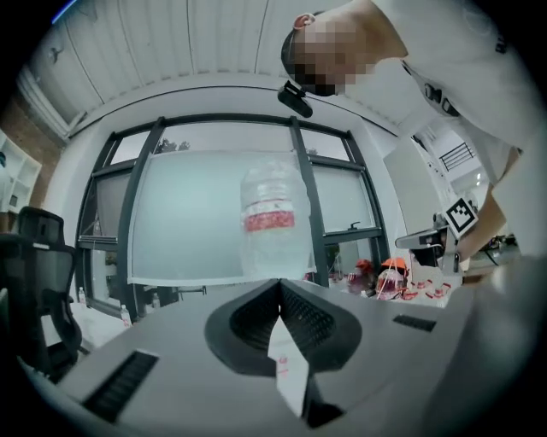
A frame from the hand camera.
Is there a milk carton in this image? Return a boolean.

False

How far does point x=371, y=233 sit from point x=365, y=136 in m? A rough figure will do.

Approximately 1.3 metres

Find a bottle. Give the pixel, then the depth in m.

x=274, y=217, 0.4 metres

